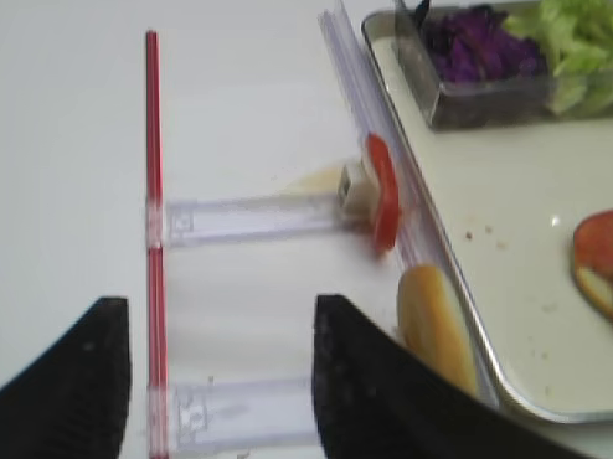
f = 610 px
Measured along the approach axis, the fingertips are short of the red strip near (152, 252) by 26 cm.
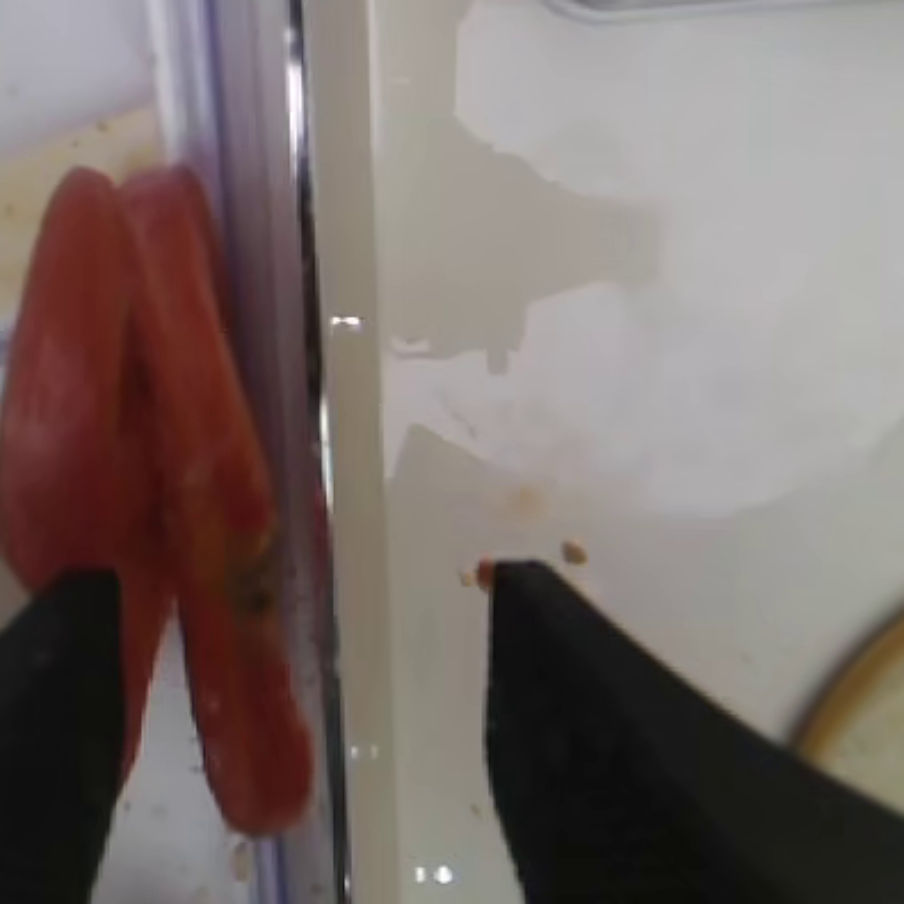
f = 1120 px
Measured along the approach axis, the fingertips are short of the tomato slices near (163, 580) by 3 cm.
